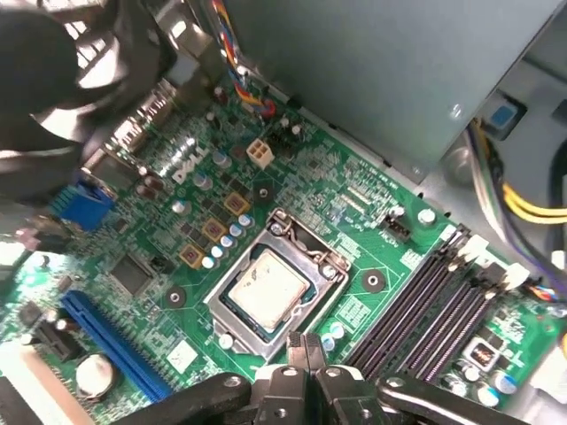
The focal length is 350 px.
1. Give me the range from the camera to the spot at (369, 355).
The depth is 169 mm.
2. Tell me the distance between the camera and the socket located at (276, 282).
The camera is 182 mm from the socket located at (276, 282).
3. Where along the depth axis is the spot at (36, 54), counting from the camera?
It's about 115 mm away.
4. Is the board located at (372, 222) or is the spot at (385, 42) the farther one from the camera?
That would be the board located at (372, 222).
